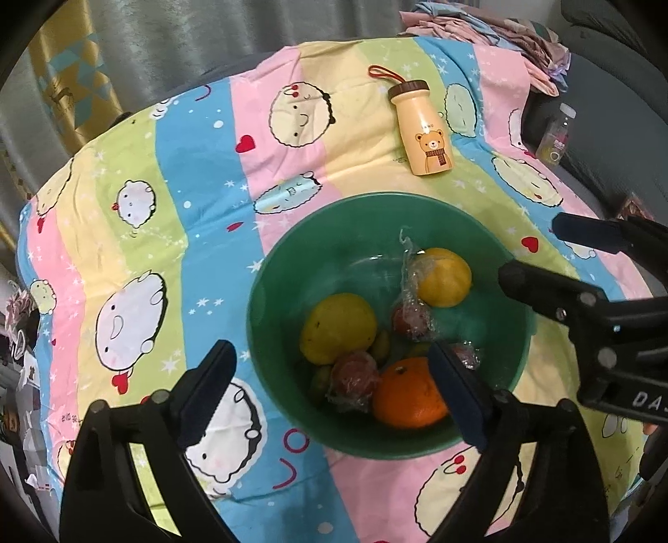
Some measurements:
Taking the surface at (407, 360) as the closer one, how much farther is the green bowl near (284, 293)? Roughly 3.8 cm.
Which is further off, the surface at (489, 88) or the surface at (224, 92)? I think the surface at (489, 88).
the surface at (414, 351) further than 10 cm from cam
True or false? true
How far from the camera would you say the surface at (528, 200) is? 31.2 cm.
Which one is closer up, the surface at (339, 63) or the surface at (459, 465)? The surface at (459, 465).
